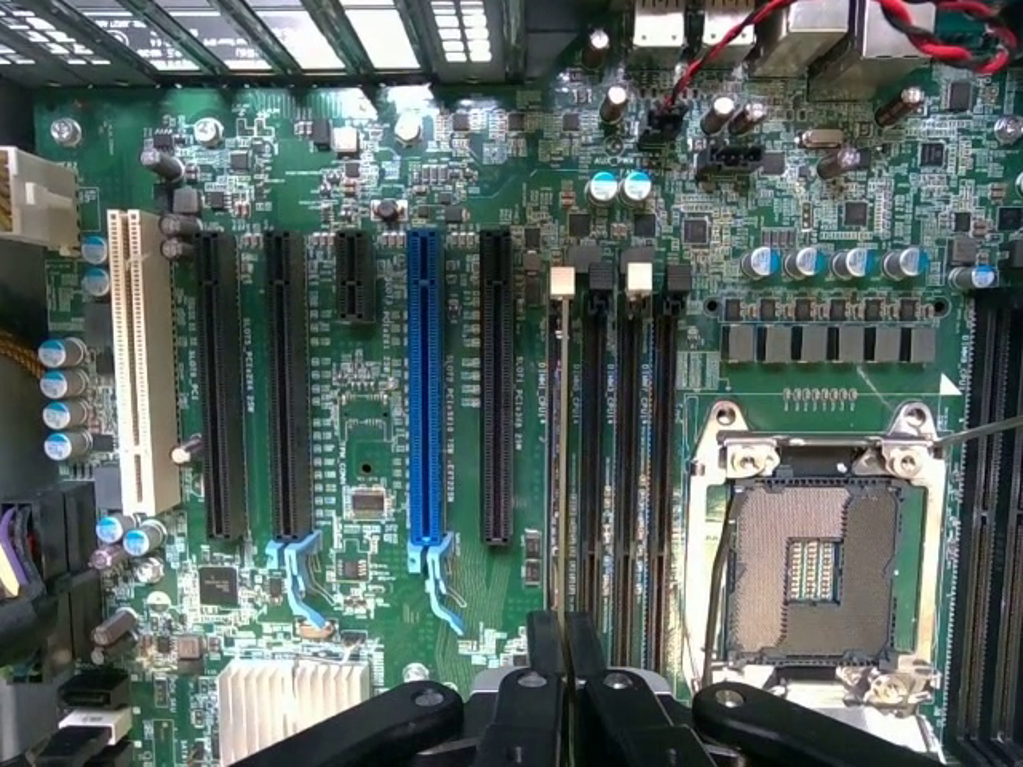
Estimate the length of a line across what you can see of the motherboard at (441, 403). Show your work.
True size ≈ 27.4 cm
Endpoints: (49, 411), (971, 393)
Apparent size = sqrt((971 - 49)^2 + (411 - 393)^2) = 922 px
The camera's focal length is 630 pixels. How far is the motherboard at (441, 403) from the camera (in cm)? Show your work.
Depth = focal length * true size / apparent size = 630 * 27.4 / 922 = 18.7 cm
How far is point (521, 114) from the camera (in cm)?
18.2
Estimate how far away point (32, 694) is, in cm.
19.3
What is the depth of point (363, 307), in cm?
17.9
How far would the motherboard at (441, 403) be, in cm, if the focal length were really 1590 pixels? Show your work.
Depth = focal length * true size / apparent size = 1590 * 27.4 / 922 = 47.3 cm
